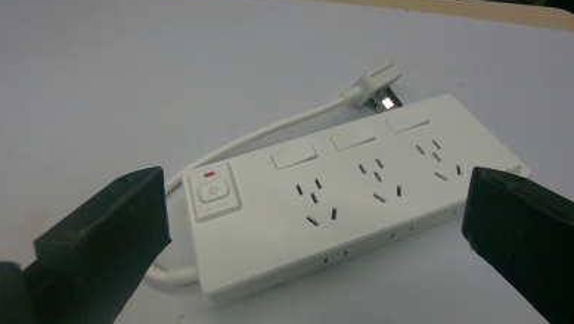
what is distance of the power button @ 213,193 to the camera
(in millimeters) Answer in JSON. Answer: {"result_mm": 199}
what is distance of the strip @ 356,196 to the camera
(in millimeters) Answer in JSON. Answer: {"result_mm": 196}
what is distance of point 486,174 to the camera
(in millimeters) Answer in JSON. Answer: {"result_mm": 84}
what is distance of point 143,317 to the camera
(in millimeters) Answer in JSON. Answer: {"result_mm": 181}
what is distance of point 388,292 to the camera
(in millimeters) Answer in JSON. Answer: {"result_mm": 185}
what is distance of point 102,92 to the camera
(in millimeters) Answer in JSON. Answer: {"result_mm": 311}
